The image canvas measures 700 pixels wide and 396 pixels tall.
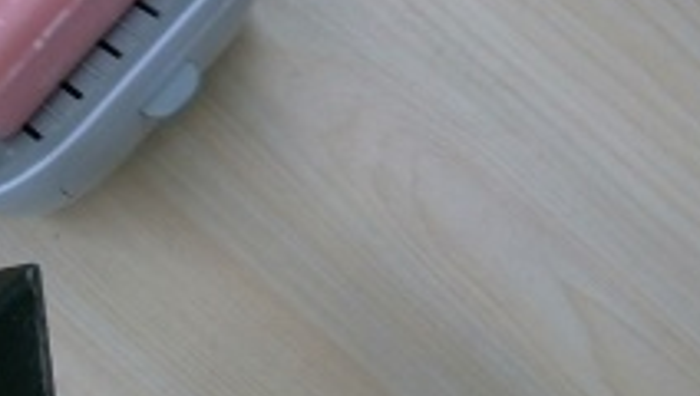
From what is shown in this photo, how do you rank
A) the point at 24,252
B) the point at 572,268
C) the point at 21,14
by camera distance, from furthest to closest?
the point at 572,268, the point at 24,252, the point at 21,14

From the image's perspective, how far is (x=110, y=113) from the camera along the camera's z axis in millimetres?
198

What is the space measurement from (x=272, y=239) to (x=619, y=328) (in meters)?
0.128

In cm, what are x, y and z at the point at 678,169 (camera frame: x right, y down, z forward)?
(12.1, -1.0, 26.9)

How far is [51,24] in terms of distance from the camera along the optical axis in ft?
0.629

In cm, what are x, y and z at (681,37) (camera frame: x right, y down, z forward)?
(12.6, -6.0, 27.8)

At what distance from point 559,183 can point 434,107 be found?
5.3 cm

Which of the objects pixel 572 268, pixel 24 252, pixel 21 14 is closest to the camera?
pixel 21 14

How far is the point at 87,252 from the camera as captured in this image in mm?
240

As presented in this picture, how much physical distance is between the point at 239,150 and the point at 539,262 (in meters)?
0.114

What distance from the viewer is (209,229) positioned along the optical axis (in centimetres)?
24.6

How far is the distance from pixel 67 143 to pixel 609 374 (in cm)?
19.5

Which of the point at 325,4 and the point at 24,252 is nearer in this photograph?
the point at 24,252

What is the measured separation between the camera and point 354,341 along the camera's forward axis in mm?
245

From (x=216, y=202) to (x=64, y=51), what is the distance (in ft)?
0.241

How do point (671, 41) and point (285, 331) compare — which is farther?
point (671, 41)

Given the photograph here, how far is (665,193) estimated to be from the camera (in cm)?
26.7

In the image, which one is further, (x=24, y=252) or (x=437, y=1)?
(x=437, y=1)

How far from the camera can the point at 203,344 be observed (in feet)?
0.784

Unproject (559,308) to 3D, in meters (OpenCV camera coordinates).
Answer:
(0.075, 0.040, 0.255)

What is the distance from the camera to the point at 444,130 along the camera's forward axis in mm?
262

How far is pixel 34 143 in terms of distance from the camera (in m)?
0.199

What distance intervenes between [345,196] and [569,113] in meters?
0.089
